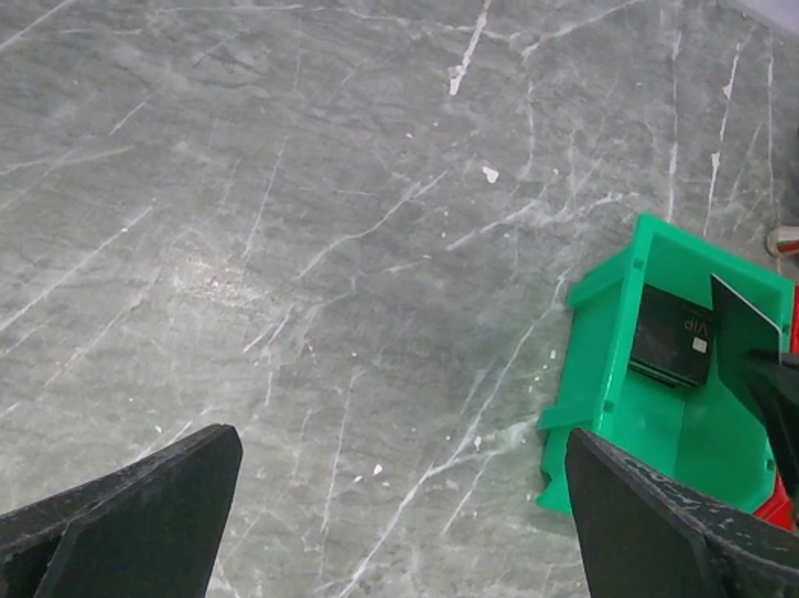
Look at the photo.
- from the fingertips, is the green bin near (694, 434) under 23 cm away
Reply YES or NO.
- NO
